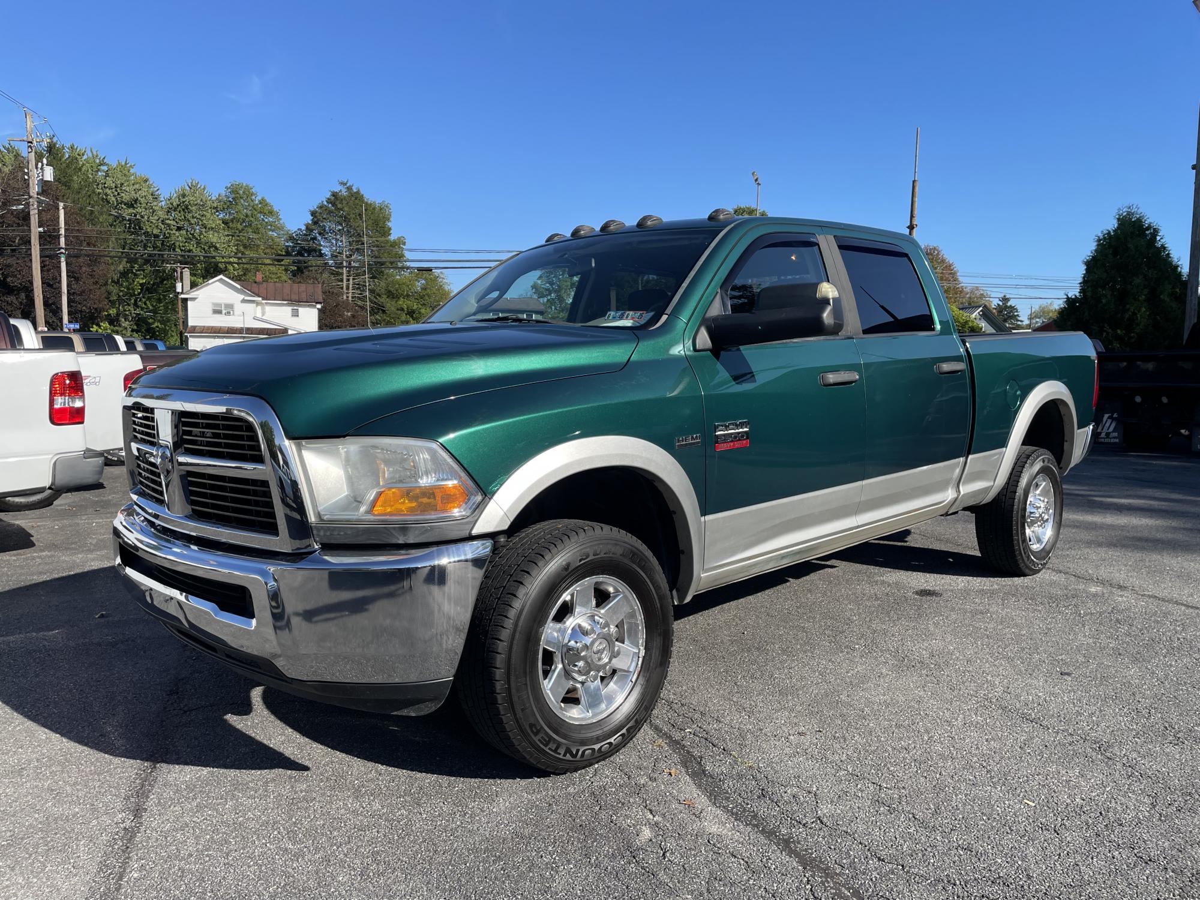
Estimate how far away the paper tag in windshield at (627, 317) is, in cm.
363.5
